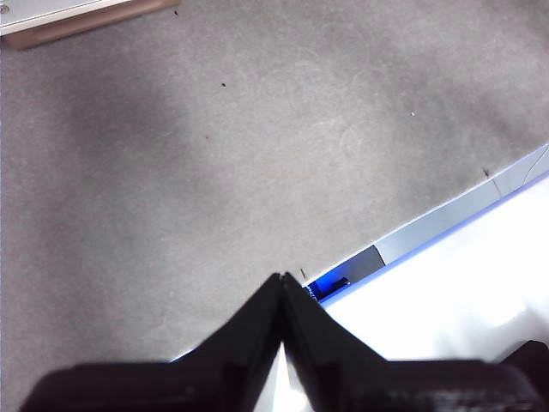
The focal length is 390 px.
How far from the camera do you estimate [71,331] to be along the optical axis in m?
0.279

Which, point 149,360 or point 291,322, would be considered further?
point 149,360

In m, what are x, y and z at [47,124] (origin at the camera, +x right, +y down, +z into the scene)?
(-0.176, -0.062, 0.295)

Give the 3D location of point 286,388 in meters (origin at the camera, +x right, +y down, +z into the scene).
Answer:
(0.005, 0.145, 0.311)

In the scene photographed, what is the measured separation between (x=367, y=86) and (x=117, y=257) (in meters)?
0.269

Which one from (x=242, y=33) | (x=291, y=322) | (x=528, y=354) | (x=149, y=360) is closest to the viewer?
(x=291, y=322)

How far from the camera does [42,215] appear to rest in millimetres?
285

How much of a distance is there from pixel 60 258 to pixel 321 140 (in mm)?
230

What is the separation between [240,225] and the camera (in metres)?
0.322

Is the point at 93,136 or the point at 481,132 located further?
the point at 481,132

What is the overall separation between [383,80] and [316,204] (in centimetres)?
14.3

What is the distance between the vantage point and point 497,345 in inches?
14.47

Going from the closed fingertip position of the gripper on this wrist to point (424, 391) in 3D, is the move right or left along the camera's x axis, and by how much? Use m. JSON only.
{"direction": "right", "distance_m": 0.018}

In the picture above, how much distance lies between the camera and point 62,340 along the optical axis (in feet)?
0.908

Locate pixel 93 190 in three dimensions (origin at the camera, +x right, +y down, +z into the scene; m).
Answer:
(-0.142, -0.012, 0.296)

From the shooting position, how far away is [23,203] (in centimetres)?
28.3

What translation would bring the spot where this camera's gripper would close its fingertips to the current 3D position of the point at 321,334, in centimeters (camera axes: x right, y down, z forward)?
(0.8, -0.1, -3.4)

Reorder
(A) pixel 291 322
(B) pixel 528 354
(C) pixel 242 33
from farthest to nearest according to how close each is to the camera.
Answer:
(B) pixel 528 354
(C) pixel 242 33
(A) pixel 291 322

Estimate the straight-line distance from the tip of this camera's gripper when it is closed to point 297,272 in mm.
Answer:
208

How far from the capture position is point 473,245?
377mm

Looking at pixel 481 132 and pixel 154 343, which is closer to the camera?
pixel 154 343

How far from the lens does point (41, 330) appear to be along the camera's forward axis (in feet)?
0.900

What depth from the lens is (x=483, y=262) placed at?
37.7cm

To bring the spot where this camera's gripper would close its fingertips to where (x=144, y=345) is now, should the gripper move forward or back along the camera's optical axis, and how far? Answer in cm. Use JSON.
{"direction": "forward", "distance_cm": 16.7}

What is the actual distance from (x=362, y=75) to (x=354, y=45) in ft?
0.103

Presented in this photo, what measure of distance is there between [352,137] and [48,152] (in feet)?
0.821

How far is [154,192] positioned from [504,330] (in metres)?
0.343
